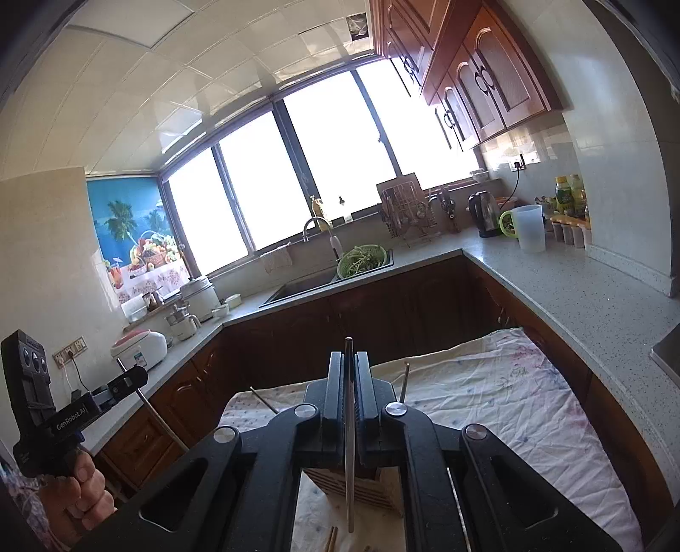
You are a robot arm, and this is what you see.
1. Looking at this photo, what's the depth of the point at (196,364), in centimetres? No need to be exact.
120 centimetres
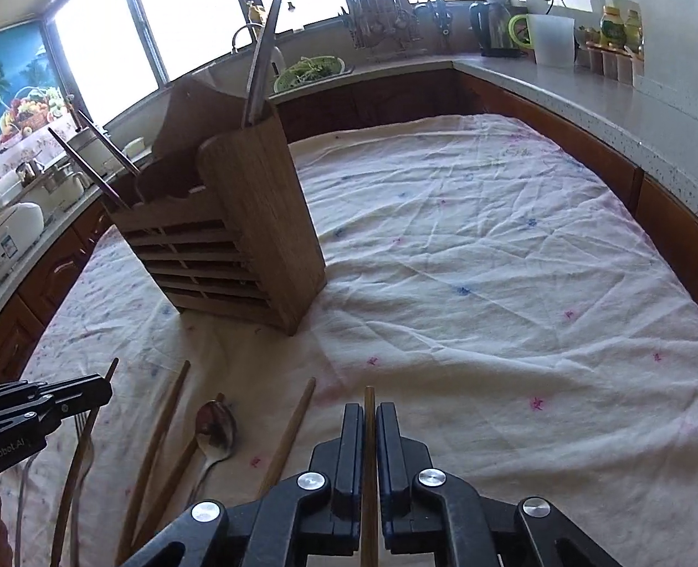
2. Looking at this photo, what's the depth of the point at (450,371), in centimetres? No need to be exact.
18 centimetres
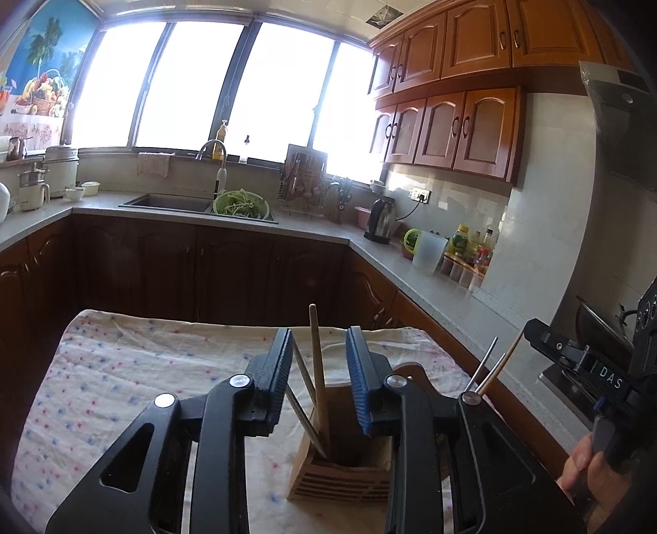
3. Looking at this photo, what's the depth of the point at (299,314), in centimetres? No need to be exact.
134 centimetres
